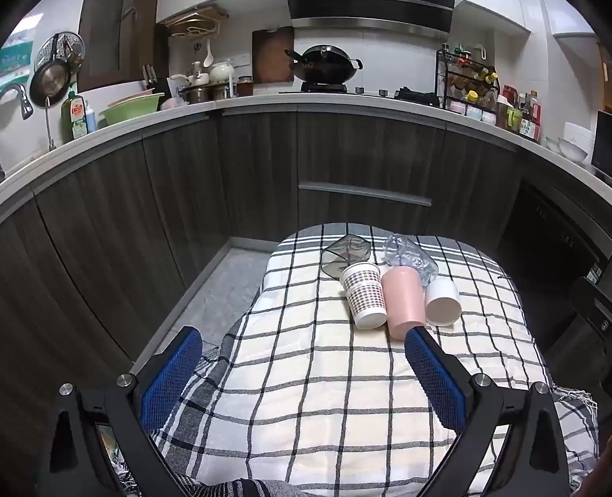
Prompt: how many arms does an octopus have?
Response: An octopus has eight arms.

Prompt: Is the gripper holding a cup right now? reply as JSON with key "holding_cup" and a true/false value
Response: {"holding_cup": false}

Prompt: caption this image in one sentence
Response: A two-fingered gripper with blue pads faces a group of cups and glasses lying on a checked cloth in a kitchen with dark cabinets.

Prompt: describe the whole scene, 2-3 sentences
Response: The view is of a kitchen with dark wood-grain cabinets under a pale countertop that holds a wok, bottles and other cookware. In front, a white and dark checked cloth covers a surface with several cups and clear or tinted glasses bunched together. Two black gripper fingers with blue pads reach in from the bottom of the frame.

Prompt: I want to know how far the pink cup at 404,301 is from the camera. No need to be exact. Reply in plain English.
Response: 35 cm, roughly.

Prompt: Distance, the patterned paper cup at 364,295 to the pink cup at 404,301? No need to be exact. Reply in plain English.
Response: About 6 cm.

Prompt: Camera-to-checked cloth at 306,387 range? No need to be exact. Reply in plain English.
Response: Its depth is about 29 cm.

Prompt: Taking the patterned paper cup at 364,295 as the closer one, how much farther is the spot at pixel 393,104? No need to be exact. Reply in plain English.
Response: The spot at pixel 393,104 is 40 cm farther back.

